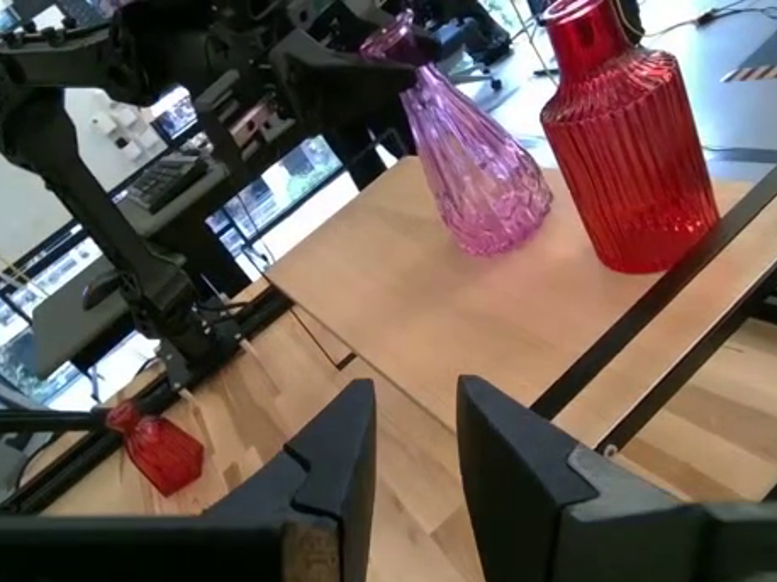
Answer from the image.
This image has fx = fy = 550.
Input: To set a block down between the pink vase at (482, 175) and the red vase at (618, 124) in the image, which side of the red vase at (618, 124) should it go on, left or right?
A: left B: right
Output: A
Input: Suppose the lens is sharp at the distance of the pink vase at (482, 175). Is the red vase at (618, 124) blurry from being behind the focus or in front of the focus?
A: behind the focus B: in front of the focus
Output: B
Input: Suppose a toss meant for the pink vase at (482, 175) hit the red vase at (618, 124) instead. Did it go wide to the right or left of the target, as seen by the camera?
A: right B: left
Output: A
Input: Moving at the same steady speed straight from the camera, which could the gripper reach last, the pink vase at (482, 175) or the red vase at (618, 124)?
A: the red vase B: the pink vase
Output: B
